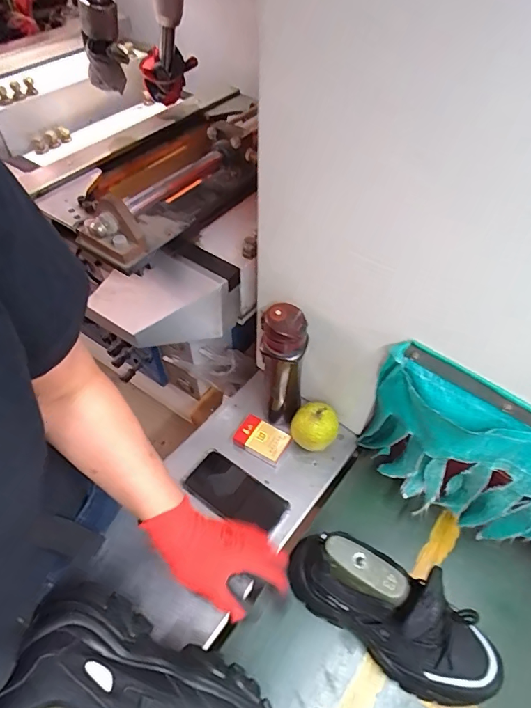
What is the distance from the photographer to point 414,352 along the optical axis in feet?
1.725

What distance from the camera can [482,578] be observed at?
2.125 feet

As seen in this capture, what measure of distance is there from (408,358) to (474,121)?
340 mm

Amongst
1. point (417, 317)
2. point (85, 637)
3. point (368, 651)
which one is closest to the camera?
point (85, 637)

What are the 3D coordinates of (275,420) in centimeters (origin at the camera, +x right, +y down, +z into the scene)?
(2.0, 12.1, 76.4)

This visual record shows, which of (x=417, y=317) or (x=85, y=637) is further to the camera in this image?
(x=417, y=317)

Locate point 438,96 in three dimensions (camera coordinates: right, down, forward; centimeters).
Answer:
(9.2, -13.6, 22.3)

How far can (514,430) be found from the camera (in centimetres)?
49.1

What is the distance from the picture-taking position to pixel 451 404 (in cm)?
53.4

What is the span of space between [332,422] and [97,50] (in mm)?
757

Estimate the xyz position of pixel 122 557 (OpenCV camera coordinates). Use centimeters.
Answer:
(-22.2, 31.9, 66.2)

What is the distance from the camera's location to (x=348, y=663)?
0.581 metres

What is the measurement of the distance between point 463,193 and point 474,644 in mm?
559

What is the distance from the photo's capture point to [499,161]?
275mm

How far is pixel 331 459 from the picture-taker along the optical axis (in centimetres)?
72.8

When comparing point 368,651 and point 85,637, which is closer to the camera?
point 85,637

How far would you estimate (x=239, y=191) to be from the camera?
2.545 feet

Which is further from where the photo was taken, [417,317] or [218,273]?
[218,273]

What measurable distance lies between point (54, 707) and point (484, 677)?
0.496m

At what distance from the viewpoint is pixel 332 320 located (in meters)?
0.612

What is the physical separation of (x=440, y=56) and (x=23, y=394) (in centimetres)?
29.6

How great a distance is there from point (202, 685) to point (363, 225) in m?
0.507

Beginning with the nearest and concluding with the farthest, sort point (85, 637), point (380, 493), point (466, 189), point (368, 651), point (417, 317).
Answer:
point (466, 189)
point (85, 637)
point (417, 317)
point (368, 651)
point (380, 493)
